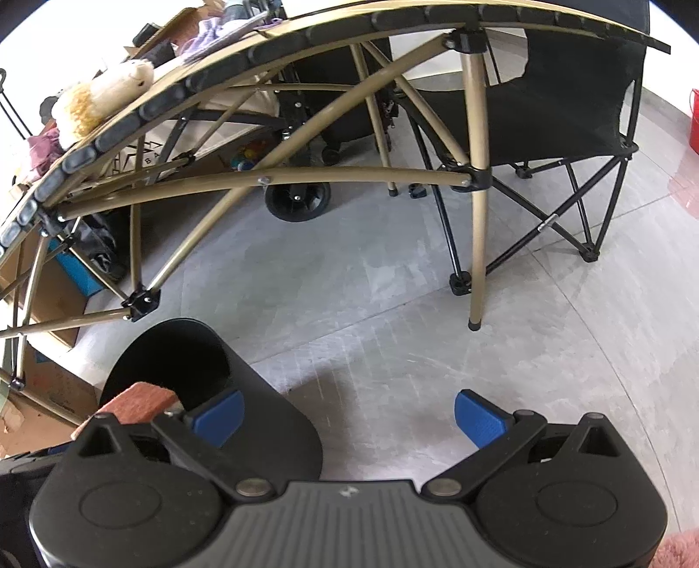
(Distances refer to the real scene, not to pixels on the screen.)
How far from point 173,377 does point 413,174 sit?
0.396 meters

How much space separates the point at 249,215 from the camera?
905 millimetres

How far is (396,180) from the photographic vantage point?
276 mm

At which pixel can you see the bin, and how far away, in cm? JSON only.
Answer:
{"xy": [261, 419], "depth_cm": 30.9}

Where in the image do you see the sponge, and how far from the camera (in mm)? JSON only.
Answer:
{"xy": [140, 400], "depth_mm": 232}

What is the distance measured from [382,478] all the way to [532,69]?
2.670 feet

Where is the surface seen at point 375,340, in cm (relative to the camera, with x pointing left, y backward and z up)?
(-4.4, -58.1, -4.5)

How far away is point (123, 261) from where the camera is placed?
0.767 m

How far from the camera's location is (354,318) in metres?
0.618

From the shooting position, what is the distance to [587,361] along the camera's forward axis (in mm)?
449

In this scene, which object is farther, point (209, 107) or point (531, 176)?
point (531, 176)

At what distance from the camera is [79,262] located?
83.1 cm

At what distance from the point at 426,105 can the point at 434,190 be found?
0.252 m

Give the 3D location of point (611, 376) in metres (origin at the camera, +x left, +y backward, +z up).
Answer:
(-0.449, -0.420, -0.106)

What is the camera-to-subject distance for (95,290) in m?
0.942

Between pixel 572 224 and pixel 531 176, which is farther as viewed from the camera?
pixel 531 176

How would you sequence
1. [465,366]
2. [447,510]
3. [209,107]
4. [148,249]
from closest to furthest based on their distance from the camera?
[447,510] < [465,366] < [209,107] < [148,249]

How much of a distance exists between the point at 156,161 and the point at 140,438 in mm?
825

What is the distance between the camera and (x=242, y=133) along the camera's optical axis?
639 mm

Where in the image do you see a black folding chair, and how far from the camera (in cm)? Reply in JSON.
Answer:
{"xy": [545, 114], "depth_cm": 40.9}
